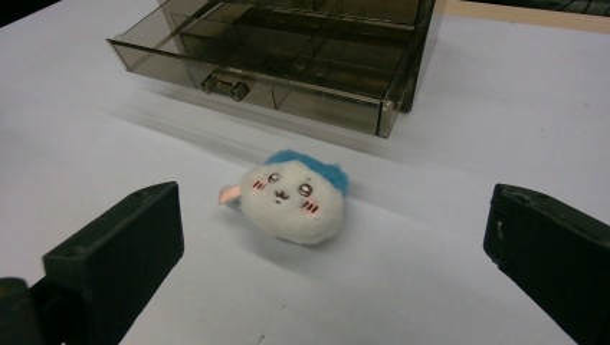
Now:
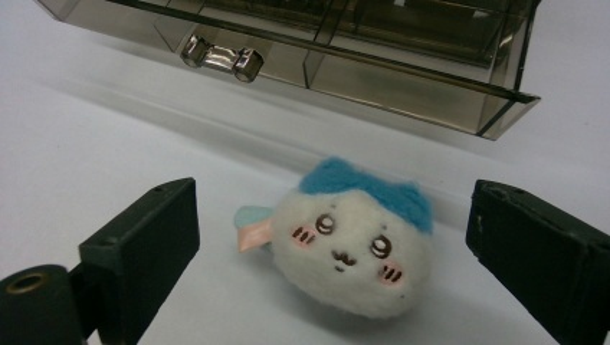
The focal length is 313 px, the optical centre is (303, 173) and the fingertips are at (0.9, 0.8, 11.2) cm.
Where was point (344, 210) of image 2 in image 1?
[286, 169]
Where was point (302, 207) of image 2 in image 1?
[261, 171]
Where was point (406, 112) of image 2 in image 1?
[335, 123]
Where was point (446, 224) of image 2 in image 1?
[365, 202]
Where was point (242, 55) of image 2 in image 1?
[236, 85]
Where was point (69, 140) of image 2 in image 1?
[116, 145]
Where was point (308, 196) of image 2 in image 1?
[266, 166]
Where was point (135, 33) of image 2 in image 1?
[176, 78]
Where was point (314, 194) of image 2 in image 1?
[270, 164]
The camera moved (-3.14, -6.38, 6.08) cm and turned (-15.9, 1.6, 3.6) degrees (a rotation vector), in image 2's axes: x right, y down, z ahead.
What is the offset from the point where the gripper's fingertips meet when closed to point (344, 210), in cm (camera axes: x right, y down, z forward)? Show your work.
Match in image 1: (286, 169)
Lens distortion: small
Corrected for the turn = (286, 169) rotated by (15.9, -1.6, -3.6) degrees = (273, 81)
Disparity in y = 81 - 210 = -129 px
Pixels from centre = 81 - 173 = -92 px
Depth = (focal length * move down - pixels from centre * move ahead) / disparity = (313 * (-6.38) - (-92) * 6.08) / (-129) = (-1996.94 - (-559.36)) / (-129) = -1437.58 / (-129) = 11.1 cm
Right of the camera = (x - centre x) * depth / focal length = (344 - 303) * 11.1 / 313 = 1.5 cm
Down from the camera = (y - centre y) * depth / focal length = (210 - 173) * 11.1 / 313 = 1.3 cm
From the fingertips = (right, down, depth) - fingertips = (1.5, 1.3, 11.1) - (0.9, 0.8, 11.2) = (0.6, 0.5, -0.1) cm
Would closing now pinch that exact spot? yes
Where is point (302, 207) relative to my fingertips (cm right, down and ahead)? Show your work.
Match in image 1: (261, 171)
Lens distortion: small
Corrected for the turn = (261, 171) rotated by (15.9, -1.6, -3.6) degrees = (247, 85)
Disparity in y = 85 - 207 = -122 px
Pixels from centre = 85 - 173 = -88 px
Depth = (focal length * move down - pixels from centre * move ahead) / disparity = (313 * (-6.38) - (-88) * 6.08) / (-122) = (-1996.94 - (-535.04)) / (-122) = -1461.9 / (-122) = 12.0 cm
Right of the camera = (x - centre x) * depth / focal length = (302 - 303) * 12.0 / 313 = 0.0 cm
Down from the camera = (y - centre y) * depth / focal length = (207 - 173) * 12.0 / 313 = 1.3 cm
From the fingertips = (right, down, depth) - fingertips = (0.0, 1.3, 12.0) - (0.9, 0.8, 11.2) = (-0.9, 0.5, 0.8) cm
Would closing now pinch that exact spot? maybe
